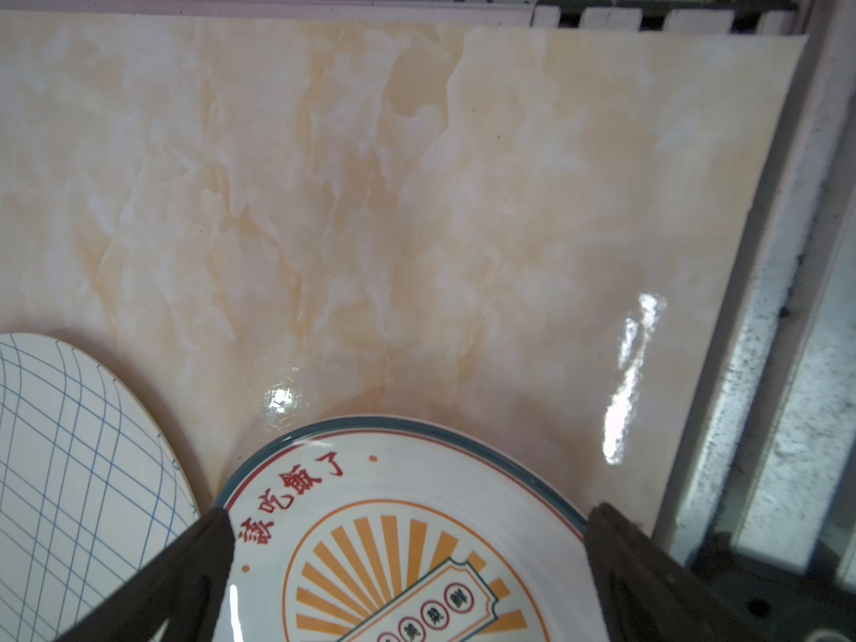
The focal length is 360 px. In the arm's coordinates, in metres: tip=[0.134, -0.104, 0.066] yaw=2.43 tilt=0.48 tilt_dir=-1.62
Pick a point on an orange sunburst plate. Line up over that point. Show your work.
Orange sunburst plate: at (396, 555)
Spot straight below the gripper: (437, 454)
Error right in the image ≈ -0.021 m
Error up in the image ≈ -0.051 m
Image right, in the arm's axes = (cos(yaw), sin(yaw)) = (cos(2.43), sin(2.43)) = (-0.757, 0.653)
Image up, in the arm's axes = (-sin(yaw), cos(yaw)) = (-0.653, -0.757)
Move = error right * image right + error up * image up = -0.021 * (-0.757, 0.653) + (-0.051) * (-0.653, -0.757) = (0.049, 0.025) m
Target = tip + move = (0.134, -0.104) + (0.049, 0.025) = (0.183, -0.079) m
Length of the move = sqrt(0.049^2 + 0.025^2) = 0.055 m
Already lined up (within 0.02 m)? 0.055 >= 0.02, so no
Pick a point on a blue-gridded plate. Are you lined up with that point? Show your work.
Blue-gridded plate: at (40, 478)
Spot straight below the gripper: (437, 454)
Error right in the image ≈ -0.252 m
Error up in the image ≈ -0.051 m
Image right, in the arm's axes = (cos(yaw), sin(yaw)) = (cos(2.43), sin(2.43)) = (-0.757, 0.653)
Image up, in the arm's axes = (-sin(yaw), cos(yaw)) = (-0.653, -0.757)
Move = error right * image right + error up * image up = -0.252 * (-0.757, 0.653) + (-0.051) * (-0.653, -0.757) = (0.224, -0.126) m
Target = tip + move = (0.134, -0.104) + (0.224, -0.126) = (0.358, -0.230) m
Length of the move = sqrt(0.224^2 + (-0.126)^2) = 0.257 m
Lined up (within 0.02 m)? 0.257 >= 0.02, so no
